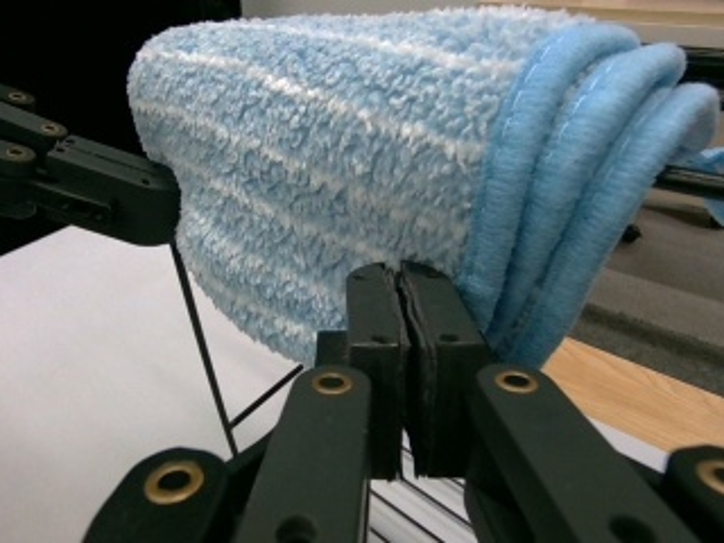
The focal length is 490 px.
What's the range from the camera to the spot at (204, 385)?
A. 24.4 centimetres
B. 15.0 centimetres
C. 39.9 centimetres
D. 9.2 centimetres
C
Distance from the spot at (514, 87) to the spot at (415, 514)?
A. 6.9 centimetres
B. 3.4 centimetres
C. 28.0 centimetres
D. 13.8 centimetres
C
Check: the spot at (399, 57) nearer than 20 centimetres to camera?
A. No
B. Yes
B
